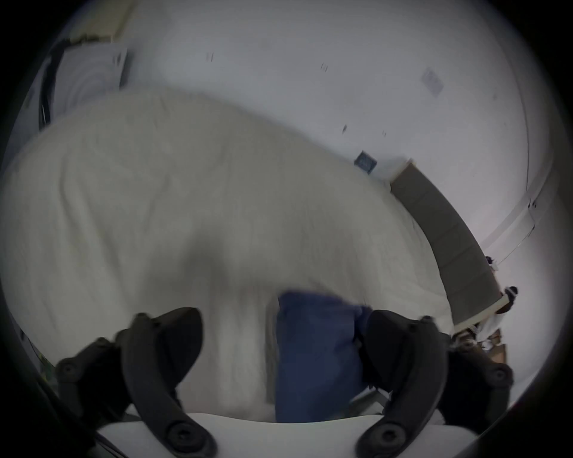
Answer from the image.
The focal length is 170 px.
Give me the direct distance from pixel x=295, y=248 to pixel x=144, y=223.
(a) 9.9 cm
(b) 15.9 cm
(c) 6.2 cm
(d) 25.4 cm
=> (d) 25.4 cm
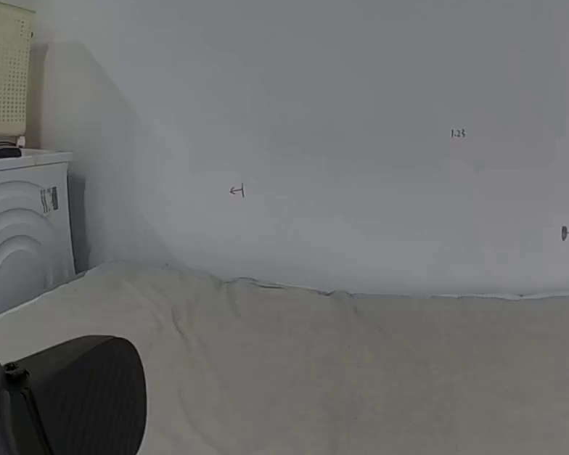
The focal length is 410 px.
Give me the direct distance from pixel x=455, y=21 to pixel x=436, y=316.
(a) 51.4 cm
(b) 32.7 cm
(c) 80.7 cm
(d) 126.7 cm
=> (c) 80.7 cm
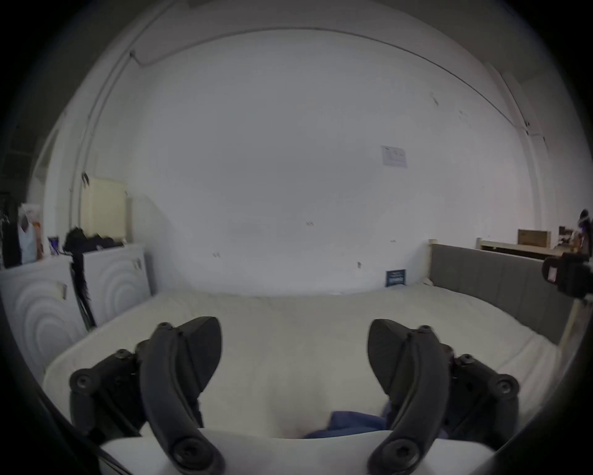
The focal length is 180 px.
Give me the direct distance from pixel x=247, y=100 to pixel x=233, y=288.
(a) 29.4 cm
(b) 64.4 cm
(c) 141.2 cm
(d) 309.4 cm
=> (c) 141.2 cm
